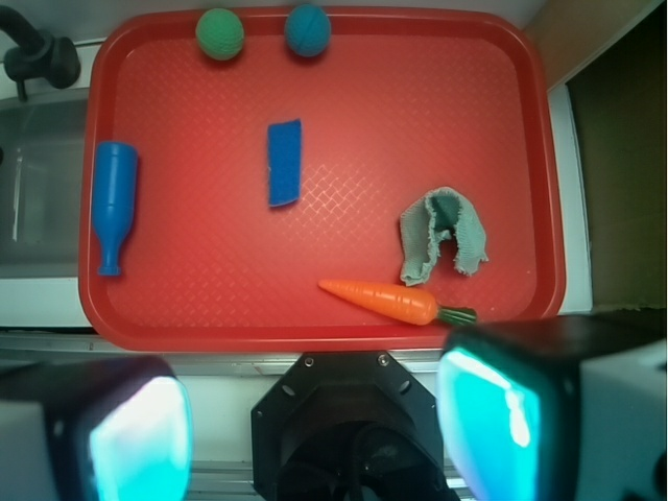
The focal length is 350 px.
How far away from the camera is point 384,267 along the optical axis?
12.18 inches

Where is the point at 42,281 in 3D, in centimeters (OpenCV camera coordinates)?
(-25.9, 2.4, 30.7)

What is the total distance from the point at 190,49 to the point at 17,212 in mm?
234

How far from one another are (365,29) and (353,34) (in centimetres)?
1.3

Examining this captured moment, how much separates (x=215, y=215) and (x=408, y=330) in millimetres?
198

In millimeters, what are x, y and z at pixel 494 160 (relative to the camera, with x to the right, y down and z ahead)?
(169, -91, 322)

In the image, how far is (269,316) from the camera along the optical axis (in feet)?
0.995

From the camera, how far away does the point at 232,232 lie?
1.017 feet

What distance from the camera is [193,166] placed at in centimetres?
31.5

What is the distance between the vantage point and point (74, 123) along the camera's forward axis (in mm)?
322

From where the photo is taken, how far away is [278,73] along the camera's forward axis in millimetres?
325

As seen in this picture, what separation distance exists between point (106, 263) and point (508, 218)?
1.190 ft

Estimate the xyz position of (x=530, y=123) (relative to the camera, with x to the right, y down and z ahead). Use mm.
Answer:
(206, -127, 318)

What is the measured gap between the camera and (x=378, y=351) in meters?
0.281

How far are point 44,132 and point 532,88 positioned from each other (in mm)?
484

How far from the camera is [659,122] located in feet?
0.779

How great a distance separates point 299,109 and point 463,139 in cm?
15.9

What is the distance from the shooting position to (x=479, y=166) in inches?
12.62
